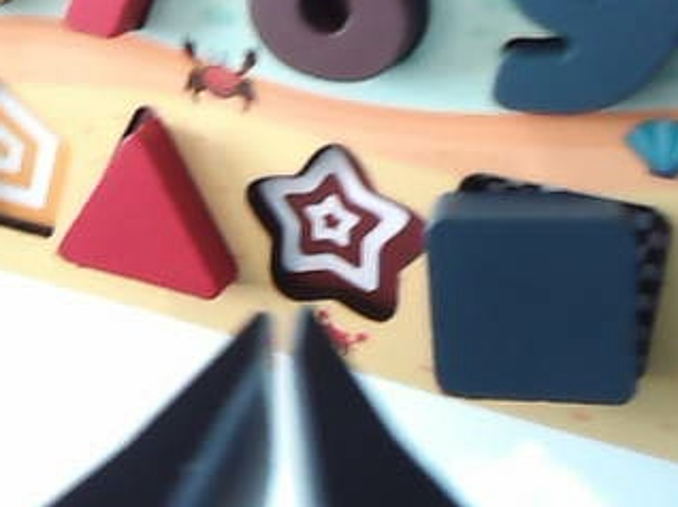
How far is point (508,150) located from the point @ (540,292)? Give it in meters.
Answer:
0.023 meters
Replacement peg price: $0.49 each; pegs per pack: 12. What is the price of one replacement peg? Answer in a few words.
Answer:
$0.49 each
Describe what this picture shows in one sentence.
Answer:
A dark gripper points at a beach-themed puzzle board with colorful shape and number pieces and an empty star-shaped slot.
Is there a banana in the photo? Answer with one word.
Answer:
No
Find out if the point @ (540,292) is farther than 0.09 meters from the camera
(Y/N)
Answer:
Y
